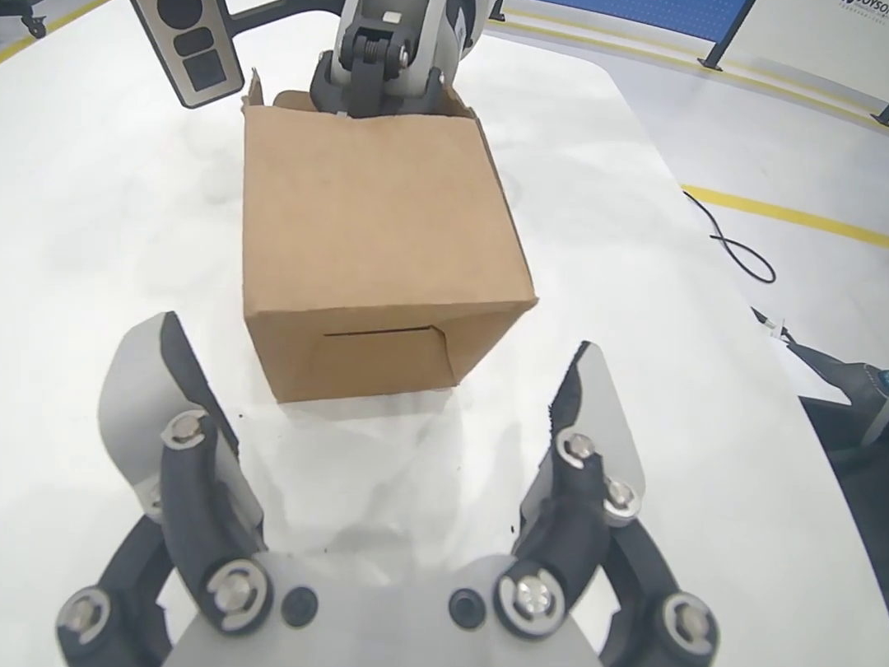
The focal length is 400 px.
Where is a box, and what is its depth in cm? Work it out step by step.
Location: (387, 268)
Edge pixels: (243, 237), (515, 232)
Span in pixels = √((515 − 243)² + (237 − 232)²) = 272 px
Real span ≈ 7.6 cm
Depth = focal length × real span / span in pixels = 400 × 7.6 / 272 = 11.2 cm
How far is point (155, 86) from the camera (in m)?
0.308
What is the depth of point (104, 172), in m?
0.238
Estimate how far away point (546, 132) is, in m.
0.354
